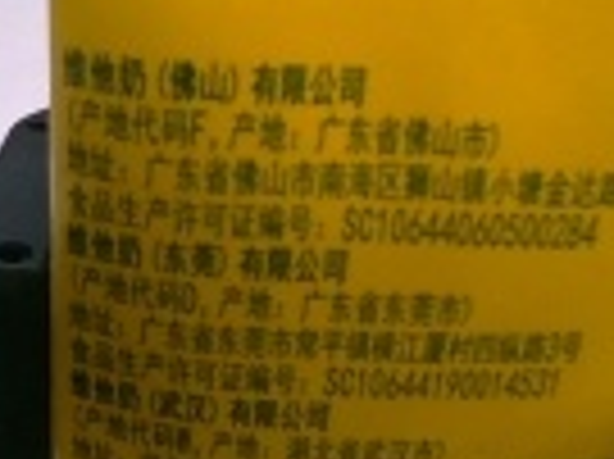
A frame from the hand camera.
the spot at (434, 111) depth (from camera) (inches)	2.4
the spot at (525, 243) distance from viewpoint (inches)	2.6
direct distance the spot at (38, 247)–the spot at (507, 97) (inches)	1.6
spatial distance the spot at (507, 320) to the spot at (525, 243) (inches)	0.2
